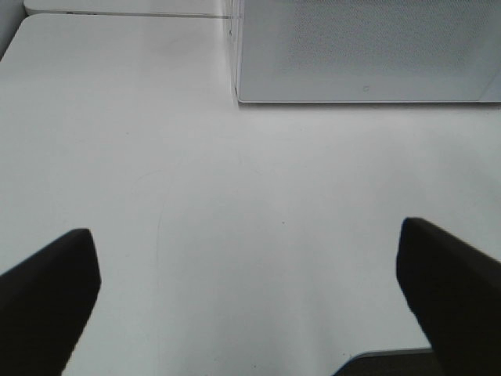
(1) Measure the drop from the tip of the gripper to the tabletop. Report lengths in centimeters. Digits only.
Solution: 24.0
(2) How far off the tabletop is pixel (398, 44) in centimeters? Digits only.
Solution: 10.1
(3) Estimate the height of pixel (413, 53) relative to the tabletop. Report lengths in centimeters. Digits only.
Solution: 8.7
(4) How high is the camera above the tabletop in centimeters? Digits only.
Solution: 35.2
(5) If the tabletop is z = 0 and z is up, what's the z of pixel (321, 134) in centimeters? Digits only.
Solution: 0.0
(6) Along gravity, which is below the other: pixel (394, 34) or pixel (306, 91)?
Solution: pixel (306, 91)
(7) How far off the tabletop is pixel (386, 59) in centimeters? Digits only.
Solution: 7.9
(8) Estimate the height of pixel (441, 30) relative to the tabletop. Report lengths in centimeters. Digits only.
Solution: 12.0
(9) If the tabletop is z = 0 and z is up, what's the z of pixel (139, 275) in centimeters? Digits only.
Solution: 0.0
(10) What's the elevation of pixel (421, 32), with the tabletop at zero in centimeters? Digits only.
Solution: 11.7
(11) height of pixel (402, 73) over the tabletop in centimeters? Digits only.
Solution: 5.7
